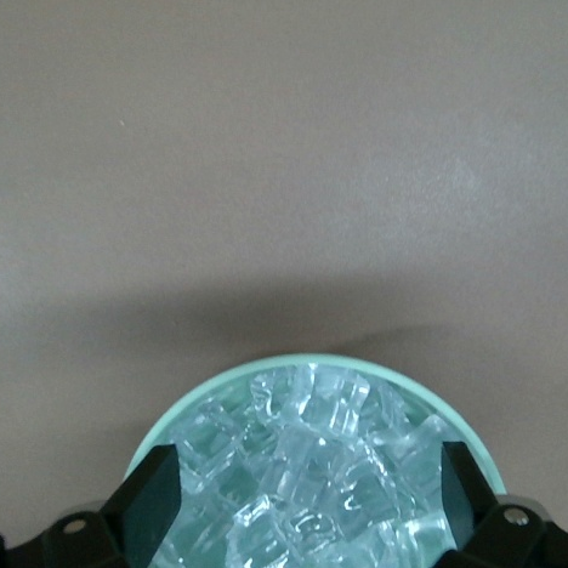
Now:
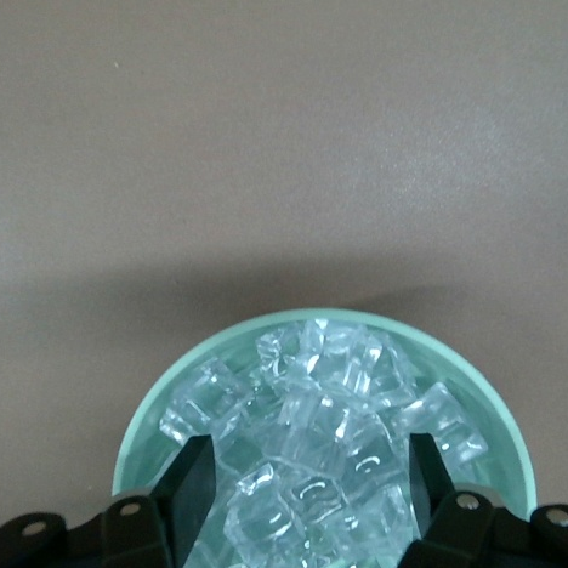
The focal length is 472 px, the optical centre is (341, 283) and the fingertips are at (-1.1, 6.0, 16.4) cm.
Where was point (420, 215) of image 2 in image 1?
[405, 259]
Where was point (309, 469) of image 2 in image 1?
[301, 502]
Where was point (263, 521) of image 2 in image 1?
[261, 551]
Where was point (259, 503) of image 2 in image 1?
[257, 534]
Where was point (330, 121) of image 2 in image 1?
[320, 173]
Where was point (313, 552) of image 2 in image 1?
out of view
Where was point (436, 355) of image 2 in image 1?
[418, 397]
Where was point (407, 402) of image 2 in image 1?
[396, 440]
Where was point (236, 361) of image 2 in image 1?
[231, 399]
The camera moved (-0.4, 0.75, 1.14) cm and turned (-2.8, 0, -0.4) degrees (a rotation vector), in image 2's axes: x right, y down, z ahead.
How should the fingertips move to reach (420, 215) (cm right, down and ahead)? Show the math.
In image 1: (405, 259)
Lens distortion: small
Without the rotation = (405, 259) rotated by (2.8, 0, 0.4) degrees = (405, 236)
Disparity in y = 236 - 215 = 21 px
Pixels from centre = 236 - 283 = -47 px
Depth = (focal length * move down - pixels from centre * move ahead) / disparity = (472 * 0.75 - (-47) * 1.14) / 21 = (354 - (-53.58)) / 21 = 407.58 / 21 = 19.4 cm
Right of the camera = (x - centre x) * depth / focal length = (420 - 341) * 19.4 / 472 = 3.2 cm
Down from the camera = (y - centre y) * depth / focal length = (215 - 283) * 19.4 / 472 = -2.8 cm
From the fingertips = (right, down, depth) - fingertips = (3.2, -2.8, 19.4) - (-1.1, 6.0, 16.4) = (4.3, -8.8, 3.0) cm
Between the fingers? no
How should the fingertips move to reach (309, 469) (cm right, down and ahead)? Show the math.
In image 1: (301, 502)
Lens distortion: small
Without the rotation = (301, 502) rotated by (2.8, 0, 0.4) degrees = (300, 474)
Disparity in x = 300 - 309 = -9 px, too small to triangulate
Depth: about 17.2 cm
Right of the camera = (x - centre x) * depth / focal length = (309 - 341) * 17.2 / 472 = -1.2 cm
Down from the camera = (y - centre y) * depth / focal length = (469 - 283) * 17.2 / 472 = 6.8 cm
From the fingertips = (right, down, depth) - fingertips = (-1.2, 6.8, 17.2) - (-1.1, 6.0, 16.4) = (-0.1, 0.8, 0.8) cm
Between the fingers? maybe
